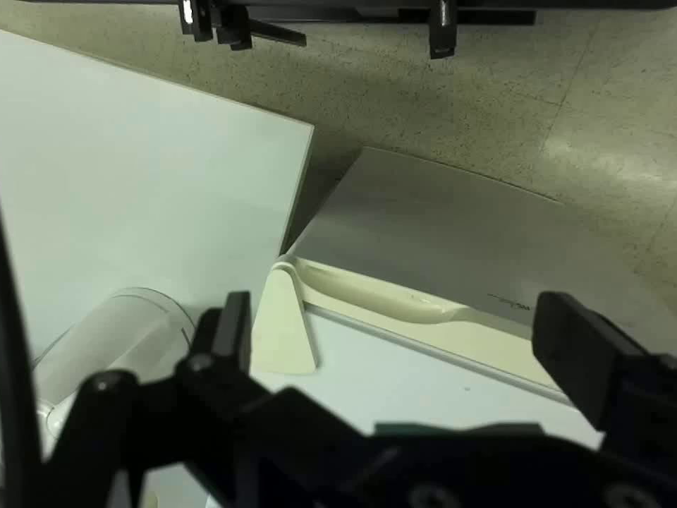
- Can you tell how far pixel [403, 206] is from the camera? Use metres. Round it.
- 0.80 m, roughly.
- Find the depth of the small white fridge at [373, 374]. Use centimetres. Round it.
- 49 cm from the camera.
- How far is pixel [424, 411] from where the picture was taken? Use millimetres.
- Approximately 493 mm.
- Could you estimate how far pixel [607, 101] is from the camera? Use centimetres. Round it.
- The camera is 115 cm from pixel [607, 101].
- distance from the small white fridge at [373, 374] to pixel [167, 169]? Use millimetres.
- ~341 mm
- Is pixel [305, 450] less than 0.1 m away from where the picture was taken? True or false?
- True
